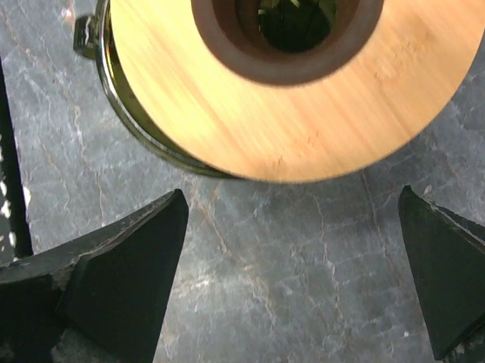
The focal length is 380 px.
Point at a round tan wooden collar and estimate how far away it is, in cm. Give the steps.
Location: (286, 117)
Opposite edges: (122, 64), (470, 64)
Size in the image = 470 − 122 = 348 px
Physical size ≈ 10.9 cm
Distance = focal length × physical size ÷ size in the image = 380 × 10.9 ÷ 348 = 11.9 cm
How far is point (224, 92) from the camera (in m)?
0.12
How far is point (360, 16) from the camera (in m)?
0.11
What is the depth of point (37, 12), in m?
0.22
